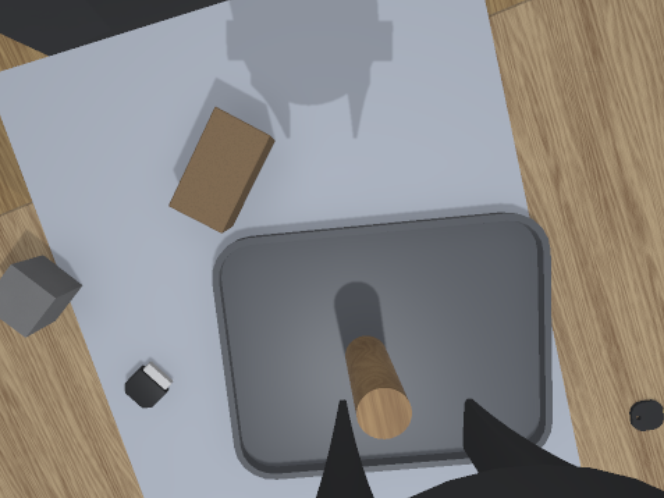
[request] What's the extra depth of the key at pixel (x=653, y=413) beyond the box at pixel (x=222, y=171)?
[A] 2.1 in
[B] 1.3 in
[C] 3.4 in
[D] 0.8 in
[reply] [C]
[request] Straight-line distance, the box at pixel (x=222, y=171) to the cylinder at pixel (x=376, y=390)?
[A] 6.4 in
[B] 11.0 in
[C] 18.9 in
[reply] [A]
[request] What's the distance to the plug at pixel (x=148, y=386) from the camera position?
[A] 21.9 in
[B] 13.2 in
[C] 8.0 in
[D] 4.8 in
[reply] [B]
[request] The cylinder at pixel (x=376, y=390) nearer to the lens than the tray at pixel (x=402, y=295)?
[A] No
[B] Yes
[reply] [B]
